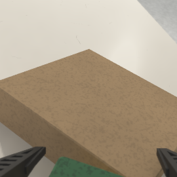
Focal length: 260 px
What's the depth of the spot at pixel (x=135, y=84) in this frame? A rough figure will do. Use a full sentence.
Measured from the camera, the spot at pixel (x=135, y=84) is 22cm away.

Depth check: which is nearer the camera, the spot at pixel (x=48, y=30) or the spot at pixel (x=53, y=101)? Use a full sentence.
Of the spot at pixel (x=53, y=101) and the spot at pixel (x=48, y=30), the one nearer the lens is the spot at pixel (x=53, y=101).

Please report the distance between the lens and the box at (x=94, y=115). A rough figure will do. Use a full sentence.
The image puts the box at (x=94, y=115) at a depth of 17cm.

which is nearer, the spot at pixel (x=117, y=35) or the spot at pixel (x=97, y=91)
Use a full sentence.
Of the spot at pixel (x=117, y=35) and the spot at pixel (x=97, y=91), the camera is closer to the spot at pixel (x=97, y=91).

